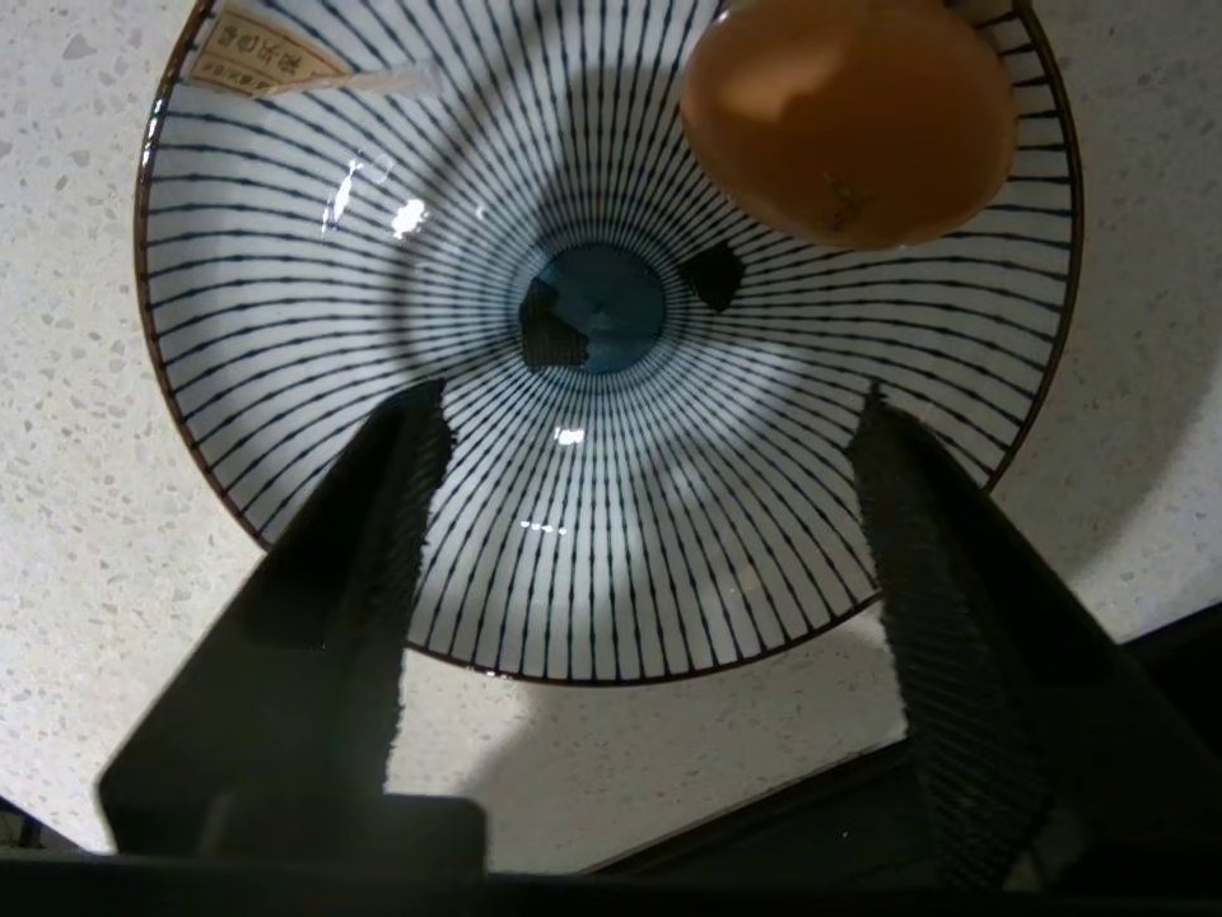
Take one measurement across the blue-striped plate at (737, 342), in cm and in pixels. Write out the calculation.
Real size ≈ 19.1 cm
Endpoints: (149, 342), (1064, 342)
Size in the image = 1064 - 149 = 915 px
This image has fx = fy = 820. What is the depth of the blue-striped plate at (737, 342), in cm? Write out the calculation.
Depth = focal length × real size / size in the image = 820 × 19.1 / 915 = 17.1 cm
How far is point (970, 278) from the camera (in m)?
0.18
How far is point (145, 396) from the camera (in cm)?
20.1
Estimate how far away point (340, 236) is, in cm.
17.0
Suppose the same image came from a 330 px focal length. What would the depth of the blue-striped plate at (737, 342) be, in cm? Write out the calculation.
Depth = focal length × real size / size in the image = 330 × 19.1 / 915 = 6.9 cm
